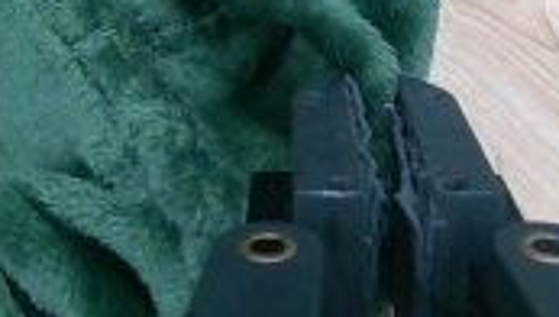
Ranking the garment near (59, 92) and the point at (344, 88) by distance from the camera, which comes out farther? garment near (59, 92)
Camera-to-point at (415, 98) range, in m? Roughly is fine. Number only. 0.09
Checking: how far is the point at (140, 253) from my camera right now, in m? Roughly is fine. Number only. 0.11
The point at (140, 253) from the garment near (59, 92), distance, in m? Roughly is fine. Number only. 0.04
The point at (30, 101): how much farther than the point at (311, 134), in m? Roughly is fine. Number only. 0.05
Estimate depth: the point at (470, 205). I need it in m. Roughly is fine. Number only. 0.08
